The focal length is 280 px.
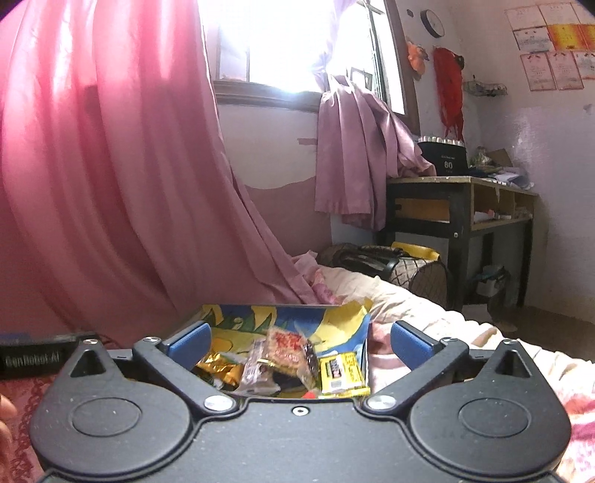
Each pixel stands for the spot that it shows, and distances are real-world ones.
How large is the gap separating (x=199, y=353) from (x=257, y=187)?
0.70 m

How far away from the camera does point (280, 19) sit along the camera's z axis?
731 millimetres

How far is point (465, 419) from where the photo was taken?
4.4cm

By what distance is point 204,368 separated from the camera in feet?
1.08

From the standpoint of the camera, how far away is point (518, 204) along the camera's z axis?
3.495 ft

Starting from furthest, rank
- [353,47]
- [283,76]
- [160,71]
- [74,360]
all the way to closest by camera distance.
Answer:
[353,47] > [283,76] > [160,71] > [74,360]

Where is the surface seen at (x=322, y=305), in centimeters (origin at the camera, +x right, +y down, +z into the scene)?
(4.3, 9.6, 53.7)

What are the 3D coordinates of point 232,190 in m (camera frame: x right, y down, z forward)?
(-0.145, -0.143, 0.577)

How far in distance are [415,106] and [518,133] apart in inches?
36.20

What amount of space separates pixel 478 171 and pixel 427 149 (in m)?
0.41

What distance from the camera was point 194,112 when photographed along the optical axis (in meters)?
0.54

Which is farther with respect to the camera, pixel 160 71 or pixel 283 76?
pixel 283 76

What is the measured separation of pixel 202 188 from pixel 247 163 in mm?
176

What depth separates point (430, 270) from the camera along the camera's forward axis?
612 mm

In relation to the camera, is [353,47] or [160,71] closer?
[160,71]

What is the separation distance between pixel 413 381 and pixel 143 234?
605 millimetres

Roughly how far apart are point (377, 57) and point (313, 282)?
1.12 m

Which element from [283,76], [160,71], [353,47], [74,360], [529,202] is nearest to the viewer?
[74,360]

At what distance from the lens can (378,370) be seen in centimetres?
38.8

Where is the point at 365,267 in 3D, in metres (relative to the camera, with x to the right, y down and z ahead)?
(0.167, 0.028, 0.697)

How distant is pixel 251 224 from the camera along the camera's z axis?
2.031 ft

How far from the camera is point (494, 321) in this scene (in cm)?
133.8

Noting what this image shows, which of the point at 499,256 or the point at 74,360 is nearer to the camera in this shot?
the point at 74,360
